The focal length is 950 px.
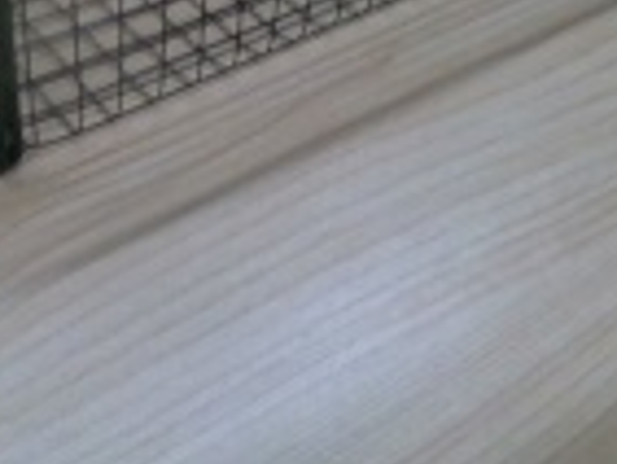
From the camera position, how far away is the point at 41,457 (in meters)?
0.194

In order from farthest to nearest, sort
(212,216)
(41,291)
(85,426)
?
1. (212,216)
2. (41,291)
3. (85,426)

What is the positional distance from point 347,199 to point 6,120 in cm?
9.1

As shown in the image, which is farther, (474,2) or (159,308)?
(474,2)

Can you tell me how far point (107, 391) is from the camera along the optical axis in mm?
207

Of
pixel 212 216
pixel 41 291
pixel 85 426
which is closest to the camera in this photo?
pixel 85 426

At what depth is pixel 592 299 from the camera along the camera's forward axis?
246 mm

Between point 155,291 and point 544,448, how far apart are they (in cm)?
9.4

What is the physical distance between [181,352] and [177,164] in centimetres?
6.0

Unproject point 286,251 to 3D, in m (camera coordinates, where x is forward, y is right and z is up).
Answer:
(0.241, -0.006, -0.005)

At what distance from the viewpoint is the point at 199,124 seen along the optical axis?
26.6 cm

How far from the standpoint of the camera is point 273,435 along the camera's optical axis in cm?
20.7

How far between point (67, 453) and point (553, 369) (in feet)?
0.369

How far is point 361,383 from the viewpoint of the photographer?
220mm

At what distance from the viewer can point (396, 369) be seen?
22.4cm

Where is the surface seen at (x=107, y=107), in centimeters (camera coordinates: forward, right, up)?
(26.4, -5.8, 3.6)

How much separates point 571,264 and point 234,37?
118 millimetres

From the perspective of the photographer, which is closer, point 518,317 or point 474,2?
point 518,317

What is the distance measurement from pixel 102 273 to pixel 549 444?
108 mm

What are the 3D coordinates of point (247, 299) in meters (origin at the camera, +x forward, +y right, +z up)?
(0.230, -0.016, -0.016)

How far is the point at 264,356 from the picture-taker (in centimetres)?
22.0

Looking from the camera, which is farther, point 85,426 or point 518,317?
point 518,317

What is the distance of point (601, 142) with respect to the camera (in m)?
0.283
